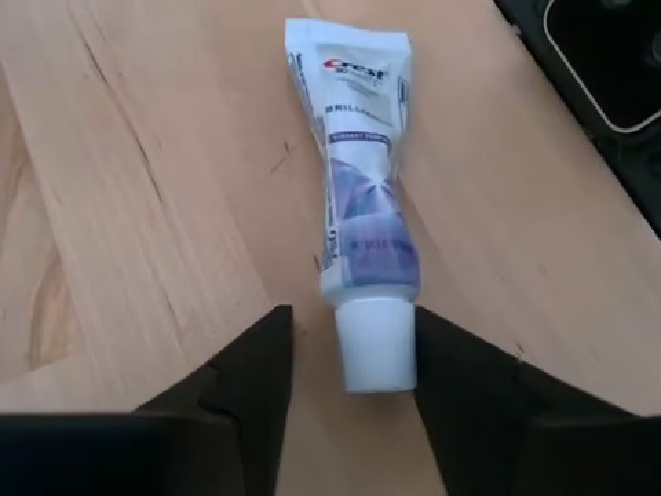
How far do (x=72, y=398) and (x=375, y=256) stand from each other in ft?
0.26

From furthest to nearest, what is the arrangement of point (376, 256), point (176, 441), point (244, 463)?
point (376, 256) > point (244, 463) > point (176, 441)

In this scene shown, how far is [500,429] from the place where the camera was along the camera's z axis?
63 millimetres

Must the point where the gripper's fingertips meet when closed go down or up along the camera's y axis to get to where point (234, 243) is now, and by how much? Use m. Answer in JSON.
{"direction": "up", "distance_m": 0.021}

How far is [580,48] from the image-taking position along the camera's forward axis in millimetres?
120

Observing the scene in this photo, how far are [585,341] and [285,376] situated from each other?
0.08 meters

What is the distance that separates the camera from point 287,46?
4.64 inches

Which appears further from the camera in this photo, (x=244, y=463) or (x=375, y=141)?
(x=375, y=141)

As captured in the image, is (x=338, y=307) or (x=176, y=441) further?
(x=338, y=307)

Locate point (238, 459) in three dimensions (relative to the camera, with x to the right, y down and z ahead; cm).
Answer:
(-1.2, 2.8, 5.9)

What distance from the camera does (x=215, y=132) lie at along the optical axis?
12.5cm

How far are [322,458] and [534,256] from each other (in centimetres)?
7.5

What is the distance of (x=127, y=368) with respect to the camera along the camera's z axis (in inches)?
4.16

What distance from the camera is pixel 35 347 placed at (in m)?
0.11

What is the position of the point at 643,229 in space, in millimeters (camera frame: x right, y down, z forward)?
(85, -5, 124)

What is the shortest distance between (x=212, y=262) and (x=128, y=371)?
0.109ft

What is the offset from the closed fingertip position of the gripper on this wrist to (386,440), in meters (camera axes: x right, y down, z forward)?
(0.008, 0.025, -0.005)

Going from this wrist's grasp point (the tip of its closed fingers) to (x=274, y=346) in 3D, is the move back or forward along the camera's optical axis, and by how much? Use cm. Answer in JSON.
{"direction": "back", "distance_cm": 2.7}

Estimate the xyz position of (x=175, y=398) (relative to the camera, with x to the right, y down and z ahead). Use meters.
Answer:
(-0.022, 0.022, 0.063)

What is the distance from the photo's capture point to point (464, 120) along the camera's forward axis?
0.13 m

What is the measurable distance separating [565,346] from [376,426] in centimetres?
5.2

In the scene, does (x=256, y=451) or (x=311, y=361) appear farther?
(x=311, y=361)

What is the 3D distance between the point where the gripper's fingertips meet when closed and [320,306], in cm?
1.0

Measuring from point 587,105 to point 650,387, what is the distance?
0.07m

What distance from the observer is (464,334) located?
87 mm

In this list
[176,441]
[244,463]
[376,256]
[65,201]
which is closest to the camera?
[176,441]

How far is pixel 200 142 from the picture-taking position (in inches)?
4.87
